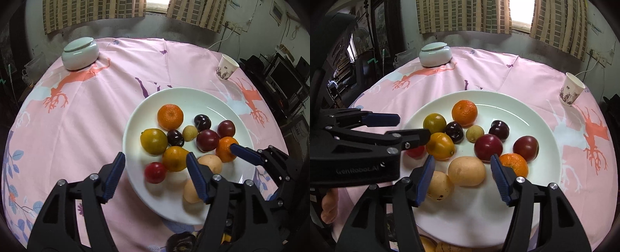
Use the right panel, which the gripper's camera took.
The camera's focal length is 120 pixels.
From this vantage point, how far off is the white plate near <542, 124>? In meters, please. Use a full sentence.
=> The estimated depth of the white plate near <542, 124> from the camera is 0.175 m.
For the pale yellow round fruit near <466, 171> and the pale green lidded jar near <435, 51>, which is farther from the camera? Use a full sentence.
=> Of the pale yellow round fruit near <466, 171> and the pale green lidded jar near <435, 51>, the more remote from the camera is the pale green lidded jar.
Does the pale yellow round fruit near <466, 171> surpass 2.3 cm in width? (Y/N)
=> Y
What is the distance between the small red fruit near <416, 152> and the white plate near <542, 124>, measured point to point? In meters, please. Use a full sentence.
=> Taking depth into account, the small red fruit near <416, 152> and the white plate near <542, 124> are 0.209 m apart.
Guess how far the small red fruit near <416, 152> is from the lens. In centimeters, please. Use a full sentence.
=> The estimated depth of the small red fruit near <416, 152> from the camera is 15.7 cm.
